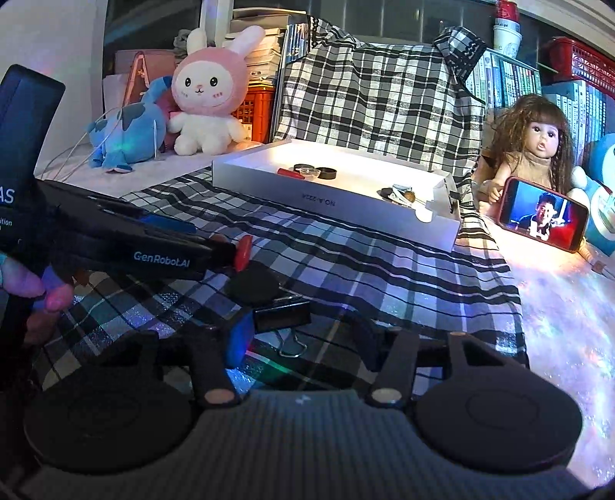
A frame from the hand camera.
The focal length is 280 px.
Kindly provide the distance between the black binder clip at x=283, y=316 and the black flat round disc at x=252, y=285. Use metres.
Just about 0.04 metres.
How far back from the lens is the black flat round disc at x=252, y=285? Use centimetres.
Maybe 19 centimetres.
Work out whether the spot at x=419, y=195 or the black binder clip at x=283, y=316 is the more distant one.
The spot at x=419, y=195.
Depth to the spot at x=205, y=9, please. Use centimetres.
I'd say 69 centimetres.
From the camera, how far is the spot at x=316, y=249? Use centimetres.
About 25 centimetres from the camera.
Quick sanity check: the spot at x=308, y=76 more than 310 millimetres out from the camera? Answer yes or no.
yes
